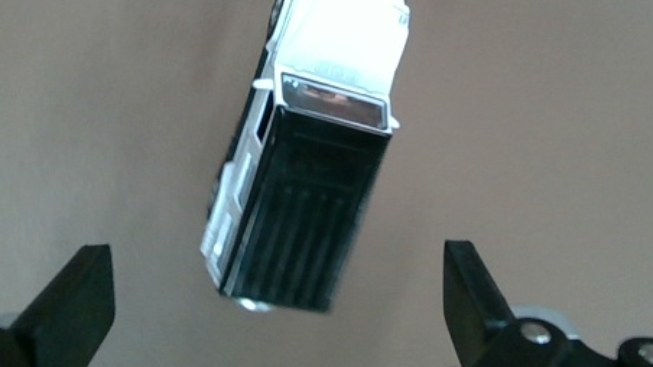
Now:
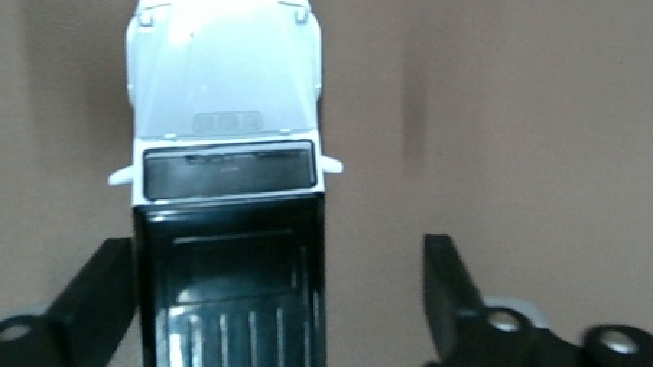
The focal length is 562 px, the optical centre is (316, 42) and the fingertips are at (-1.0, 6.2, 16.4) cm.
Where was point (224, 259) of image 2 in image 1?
[318, 155]
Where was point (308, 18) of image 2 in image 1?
[406, 22]
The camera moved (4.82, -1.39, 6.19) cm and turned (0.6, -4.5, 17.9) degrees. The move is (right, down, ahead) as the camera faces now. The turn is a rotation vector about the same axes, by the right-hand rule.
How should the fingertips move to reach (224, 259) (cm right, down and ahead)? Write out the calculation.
In image 1: (318, 155)
Lens distortion: small
Without the rotation = (318, 155) rotated by (-0.6, 4.5, -17.9) degrees = (397, 149)
Parallax in x = 397 - 224 = 173 px
Pixels from centre = 397 - 316 = 81 px
Depth = (focal length · move right - pixels from centre · move ahead) / parallax = (562 · 4.82 - 81 · 6.19) / 173 = (2708.84 - 501.39) / 173 = 2207.45 / 173 = 12.8 cm
Right of the camera = (x - centre x) · depth / focal length = (224 - 316) · 12.8 / 562 = -2.1 cm
Down from the camera = (y - centre y) · depth / focal length = (259 - 42) · 12.8 / 562 = 4.9 cm
From the fingertips = (right, down, depth) - fingertips = (-2.1, 4.9, 12.8) - (-1.0, 6.2, 16.4) = (-1.1, -1.3, -3.6) cm
Is that point where the fingertips would close? maybe
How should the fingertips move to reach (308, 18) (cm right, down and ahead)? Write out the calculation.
In image 1: (406, 22)
Lens distortion: small
Without the rotation = (406, 22) rotated by (-0.6, 4.5, -17.9) degrees = (441, -6)
Parallax in x = 441 - 308 = 133 px
Pixels from centre = 441 - 316 = 125 px
Depth = (focal length · move right - pixels from centre · move ahead) / parallax = (562 · 4.82 - 125 · 6.19) / 133 = (2708.84 - 773.75) / 133 = 1935.09 / 133 = 14.5 cm
Right of the camera = (x - centre x) · depth / focal length = (308 - 316) · 14.5 / 562 = -0.2 cm
Down from the camera = (y - centre y) · depth / focal length = (18 - 42) · 14.5 / 562 = -0.6 cm
From the fingertips = (right, down, depth) - fingertips = (-0.2, -0.6, 14.5) - (-1.0, 6.2, 16.4) = (0.8, -6.8, -1.9) cm
Is that point where the fingertips would close? no
